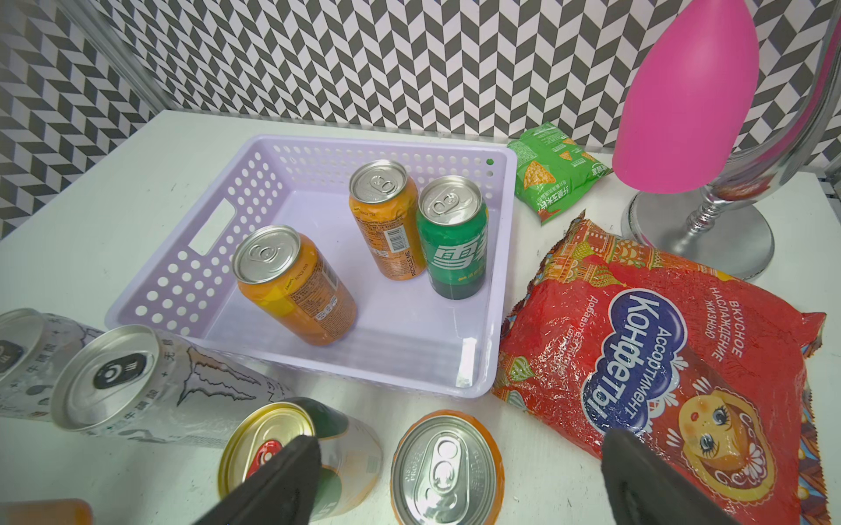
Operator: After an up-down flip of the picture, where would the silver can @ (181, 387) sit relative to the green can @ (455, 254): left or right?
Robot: Left
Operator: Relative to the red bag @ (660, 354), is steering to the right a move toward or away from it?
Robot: Toward
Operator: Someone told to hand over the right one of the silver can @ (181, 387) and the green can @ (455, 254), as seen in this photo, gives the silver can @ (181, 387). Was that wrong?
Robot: Yes
